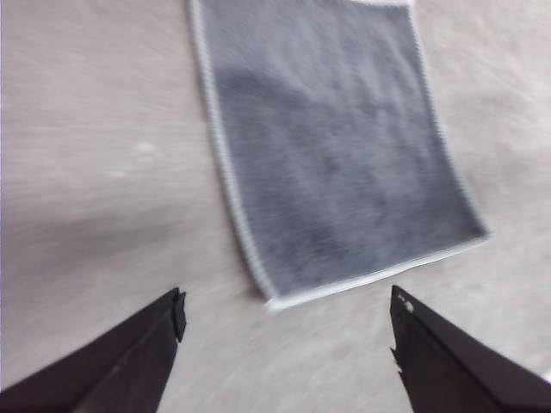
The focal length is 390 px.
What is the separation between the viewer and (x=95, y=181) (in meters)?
0.214

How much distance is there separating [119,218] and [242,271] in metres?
0.078

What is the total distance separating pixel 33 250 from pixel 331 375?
0.191 m

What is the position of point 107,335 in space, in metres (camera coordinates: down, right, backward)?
(0.031, -0.042, -0.093)

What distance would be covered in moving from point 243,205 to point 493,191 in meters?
0.291

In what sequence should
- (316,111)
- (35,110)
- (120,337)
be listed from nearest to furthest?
(120,337), (35,110), (316,111)

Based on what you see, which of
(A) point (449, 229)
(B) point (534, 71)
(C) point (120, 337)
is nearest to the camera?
(C) point (120, 337)

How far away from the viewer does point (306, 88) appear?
306 millimetres

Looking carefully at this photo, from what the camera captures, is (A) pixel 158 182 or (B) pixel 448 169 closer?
(A) pixel 158 182

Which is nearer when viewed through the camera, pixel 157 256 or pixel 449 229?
pixel 157 256

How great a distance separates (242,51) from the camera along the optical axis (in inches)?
11.20

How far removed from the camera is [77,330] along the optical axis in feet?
0.634

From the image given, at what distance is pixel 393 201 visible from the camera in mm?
324

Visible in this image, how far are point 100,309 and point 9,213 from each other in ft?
0.208

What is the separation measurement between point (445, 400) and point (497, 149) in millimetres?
411

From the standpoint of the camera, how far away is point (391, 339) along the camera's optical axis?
0.293 meters

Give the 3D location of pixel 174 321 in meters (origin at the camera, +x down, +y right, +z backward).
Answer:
(0.033, -0.032, -0.112)

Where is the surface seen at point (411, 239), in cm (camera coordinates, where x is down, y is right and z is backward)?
(2.8, 10.3, -32.5)

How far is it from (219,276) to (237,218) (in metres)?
0.038

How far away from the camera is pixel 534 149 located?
0.478 metres

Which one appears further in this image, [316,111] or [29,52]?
[316,111]

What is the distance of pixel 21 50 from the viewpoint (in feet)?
0.691

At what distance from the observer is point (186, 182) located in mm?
239
